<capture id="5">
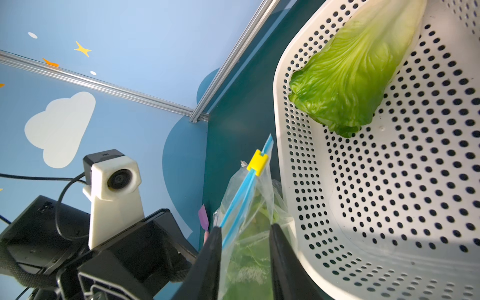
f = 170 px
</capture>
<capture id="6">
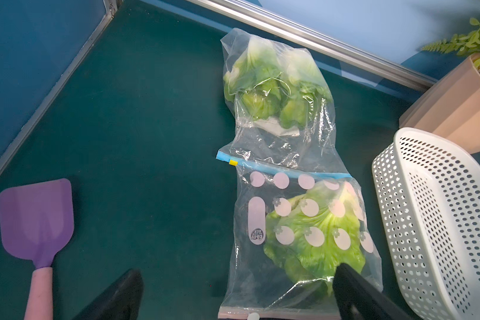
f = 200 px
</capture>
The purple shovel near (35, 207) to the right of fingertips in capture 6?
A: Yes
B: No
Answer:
B
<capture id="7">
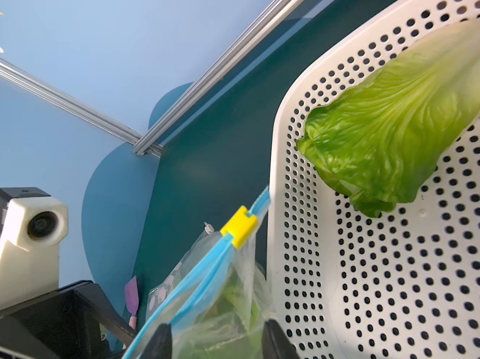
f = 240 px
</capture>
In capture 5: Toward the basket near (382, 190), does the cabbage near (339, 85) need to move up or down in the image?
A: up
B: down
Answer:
B
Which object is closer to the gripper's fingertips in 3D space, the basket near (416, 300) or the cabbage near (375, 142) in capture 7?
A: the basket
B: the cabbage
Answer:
B
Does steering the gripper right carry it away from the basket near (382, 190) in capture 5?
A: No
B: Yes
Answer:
A
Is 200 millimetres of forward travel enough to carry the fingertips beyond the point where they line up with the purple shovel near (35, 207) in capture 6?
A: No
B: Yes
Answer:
B
